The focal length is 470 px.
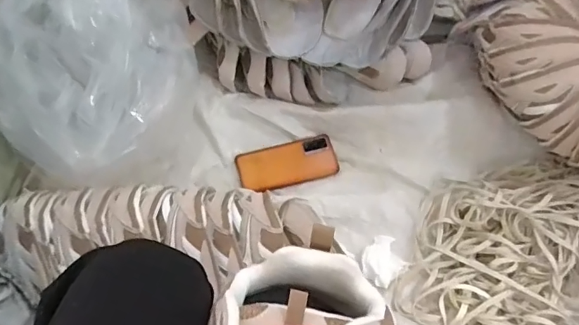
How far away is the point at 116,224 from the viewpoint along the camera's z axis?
59.2 centimetres

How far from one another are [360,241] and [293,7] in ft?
1.31

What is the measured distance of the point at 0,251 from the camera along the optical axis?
24.36 inches

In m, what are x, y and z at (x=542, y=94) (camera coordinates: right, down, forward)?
(0.335, -0.090, 0.626)

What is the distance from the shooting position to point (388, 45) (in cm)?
79.5

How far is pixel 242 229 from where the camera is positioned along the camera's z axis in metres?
0.60

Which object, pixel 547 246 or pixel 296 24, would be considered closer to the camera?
pixel 547 246

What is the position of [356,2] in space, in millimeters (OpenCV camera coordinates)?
(112, -266, 783)

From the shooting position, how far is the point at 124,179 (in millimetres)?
763

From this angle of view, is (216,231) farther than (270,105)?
No

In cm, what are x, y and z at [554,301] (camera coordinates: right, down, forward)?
(34.1, 17.9, 60.7)

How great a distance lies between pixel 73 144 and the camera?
56.3cm

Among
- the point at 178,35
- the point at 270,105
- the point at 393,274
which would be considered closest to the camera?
the point at 393,274

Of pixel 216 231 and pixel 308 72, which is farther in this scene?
pixel 308 72

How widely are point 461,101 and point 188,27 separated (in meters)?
0.47

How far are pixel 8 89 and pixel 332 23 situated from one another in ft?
1.61

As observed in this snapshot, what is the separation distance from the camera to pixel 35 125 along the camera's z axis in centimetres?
57.1

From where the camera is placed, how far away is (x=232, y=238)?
0.59 meters

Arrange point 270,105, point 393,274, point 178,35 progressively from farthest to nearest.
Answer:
point 270,105 → point 178,35 → point 393,274

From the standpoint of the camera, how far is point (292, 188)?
76.5cm

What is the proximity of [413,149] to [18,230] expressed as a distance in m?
0.58

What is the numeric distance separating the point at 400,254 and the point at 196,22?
50.5 centimetres

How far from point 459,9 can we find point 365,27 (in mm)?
227
